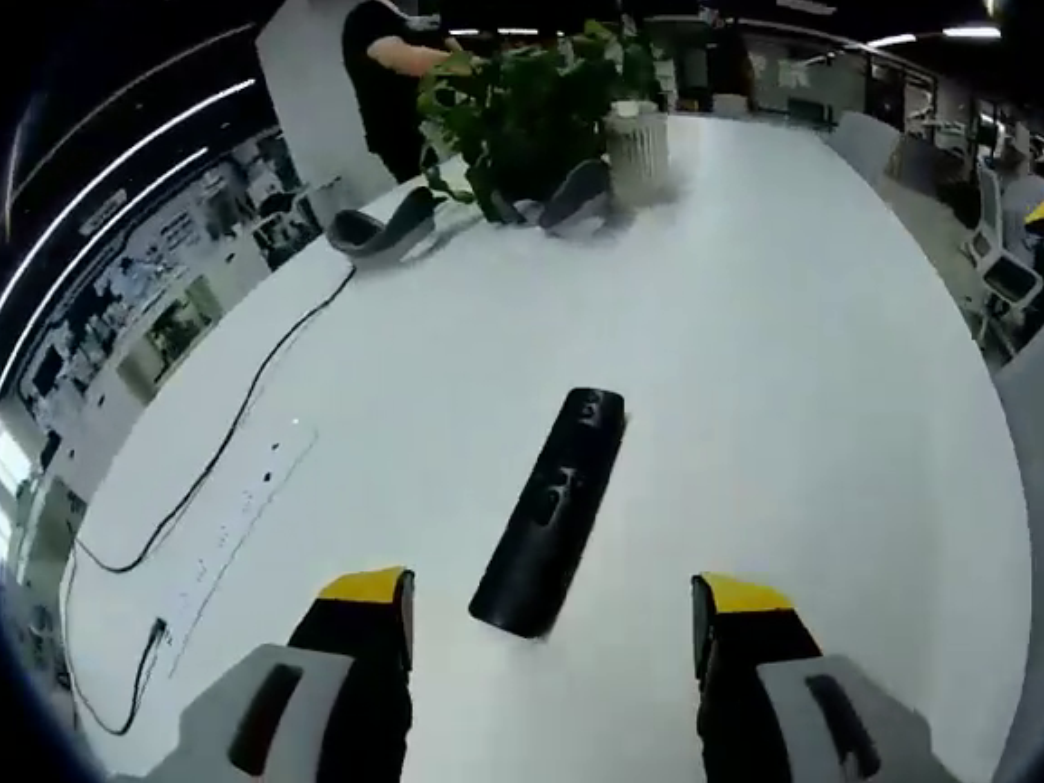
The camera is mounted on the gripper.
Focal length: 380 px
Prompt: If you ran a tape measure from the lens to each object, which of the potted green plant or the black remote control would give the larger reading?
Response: The potted green plant.

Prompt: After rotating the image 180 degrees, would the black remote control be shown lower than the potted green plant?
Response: No.

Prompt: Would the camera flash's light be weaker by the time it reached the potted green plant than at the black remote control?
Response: Yes.

